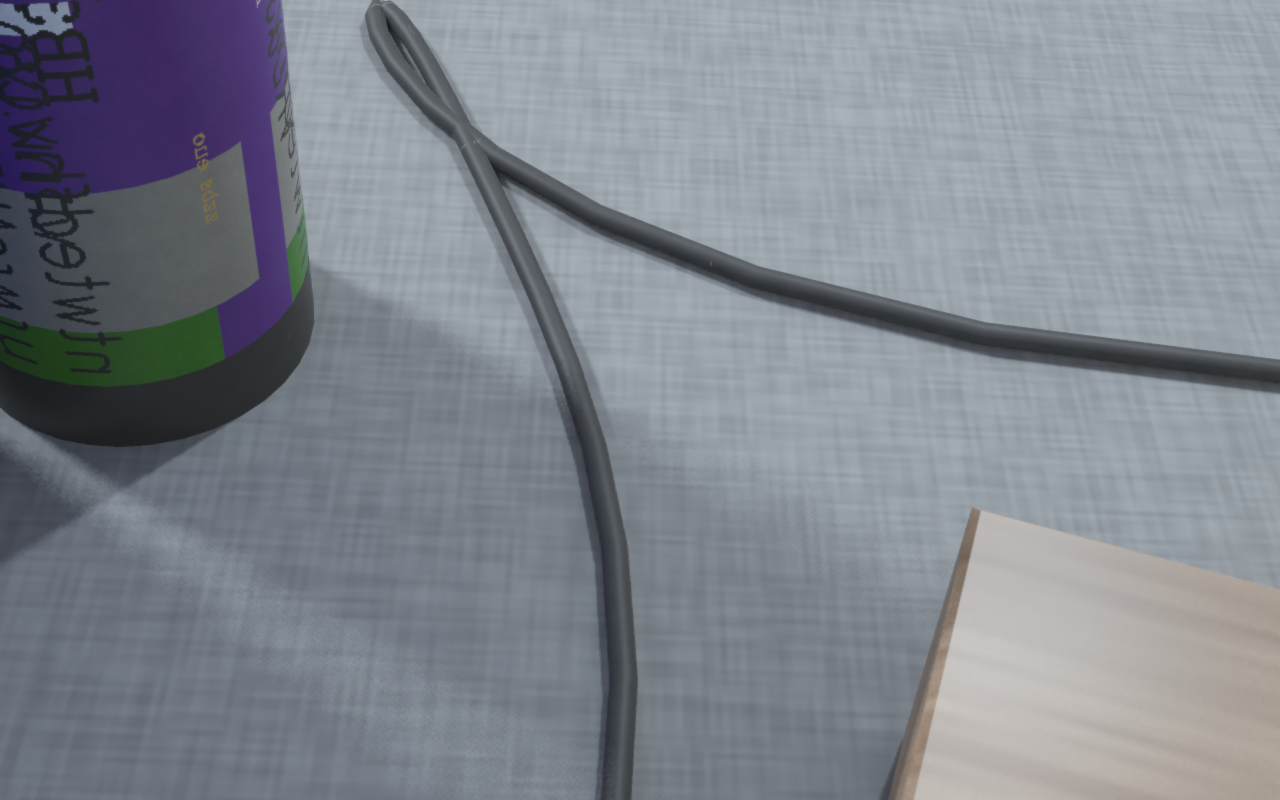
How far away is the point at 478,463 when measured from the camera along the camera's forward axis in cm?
30.3

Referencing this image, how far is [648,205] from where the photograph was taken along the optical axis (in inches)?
13.86

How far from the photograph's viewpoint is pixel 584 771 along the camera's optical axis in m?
0.26

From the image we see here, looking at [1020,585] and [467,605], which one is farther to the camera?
[467,605]

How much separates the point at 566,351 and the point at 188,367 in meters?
0.07

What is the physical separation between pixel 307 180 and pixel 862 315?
113 millimetres

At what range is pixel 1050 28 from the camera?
402 mm

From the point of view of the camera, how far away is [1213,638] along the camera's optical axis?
0.22m

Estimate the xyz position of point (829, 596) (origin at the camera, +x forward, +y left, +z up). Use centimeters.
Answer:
(28.7, -3.1, -3.2)

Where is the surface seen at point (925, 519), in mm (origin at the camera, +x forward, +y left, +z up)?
(300, -48, -20)

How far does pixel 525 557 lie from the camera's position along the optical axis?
11.39 inches

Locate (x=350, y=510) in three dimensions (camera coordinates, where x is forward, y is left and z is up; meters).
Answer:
(0.294, 0.048, -0.018)

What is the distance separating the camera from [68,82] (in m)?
0.25

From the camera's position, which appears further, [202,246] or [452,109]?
[452,109]

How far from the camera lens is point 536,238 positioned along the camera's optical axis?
343 mm

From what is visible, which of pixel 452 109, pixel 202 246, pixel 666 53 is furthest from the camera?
pixel 666 53

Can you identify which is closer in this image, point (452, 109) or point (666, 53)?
point (452, 109)

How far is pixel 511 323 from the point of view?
32.7 centimetres

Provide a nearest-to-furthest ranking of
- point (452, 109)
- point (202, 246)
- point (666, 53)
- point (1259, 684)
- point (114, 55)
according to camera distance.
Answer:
point (1259, 684) < point (114, 55) < point (202, 246) < point (452, 109) < point (666, 53)

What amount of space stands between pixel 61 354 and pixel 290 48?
12.0cm

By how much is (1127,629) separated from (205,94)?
150 millimetres

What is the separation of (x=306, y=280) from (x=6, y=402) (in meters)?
0.06

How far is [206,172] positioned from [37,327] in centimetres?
4.0
